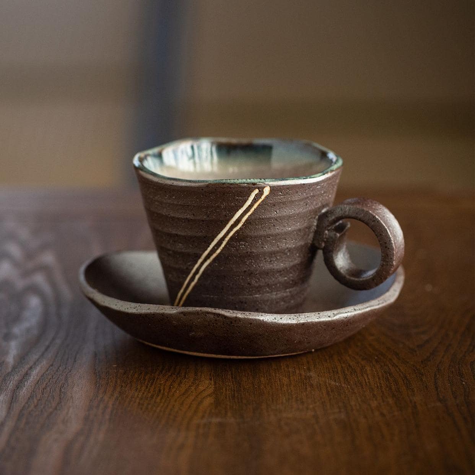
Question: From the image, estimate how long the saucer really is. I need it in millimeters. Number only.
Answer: 125

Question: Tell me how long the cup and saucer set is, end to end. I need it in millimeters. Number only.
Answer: 141

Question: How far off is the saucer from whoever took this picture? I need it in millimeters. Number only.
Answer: 398

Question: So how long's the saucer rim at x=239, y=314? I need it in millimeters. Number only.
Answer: 129

